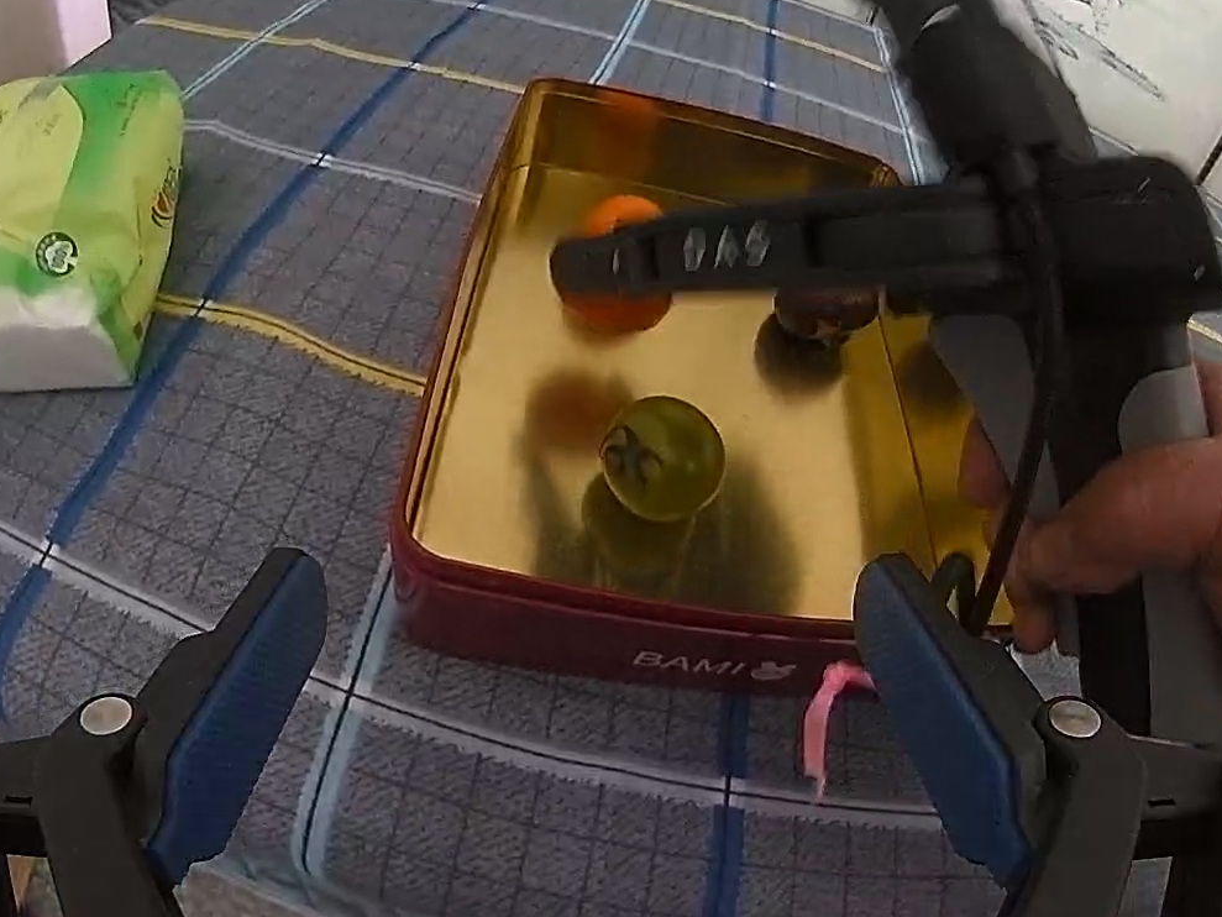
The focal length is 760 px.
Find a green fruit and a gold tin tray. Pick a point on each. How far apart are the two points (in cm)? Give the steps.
Green fruit: pixel (662, 459), depth ≈ 21.5 cm
Gold tin tray: pixel (842, 452), depth ≈ 27.1 cm
Offset across the image ≈ 7.4 cm
Depth offset = 27.1 - 21.5 = 5.6 cm
Total distance = √(offset across the image² + depth offset²) = √(7.4² + 5.6²) = 9.3 cm
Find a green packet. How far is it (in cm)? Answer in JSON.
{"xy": [25, 268], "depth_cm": 19.5}
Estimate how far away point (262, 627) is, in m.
0.087
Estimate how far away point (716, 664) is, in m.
0.184
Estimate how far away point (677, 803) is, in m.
0.175
